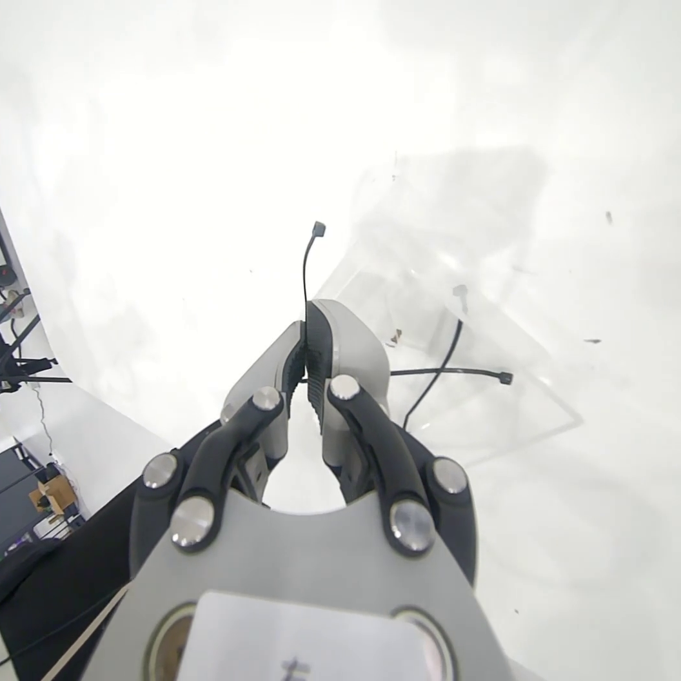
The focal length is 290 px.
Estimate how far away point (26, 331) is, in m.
1.843
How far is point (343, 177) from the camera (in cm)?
13.7
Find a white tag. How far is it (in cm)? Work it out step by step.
Pixel: (241, 637)
Endpoints: (189, 636), (420, 636)
Apparent span = 420 - 189 = 231 px
Real span ≈ 3.4 cm
Depth = focal length × real span / apparent span = 290 × 3.4 / 231 = 4.3 cm
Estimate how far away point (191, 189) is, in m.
0.188
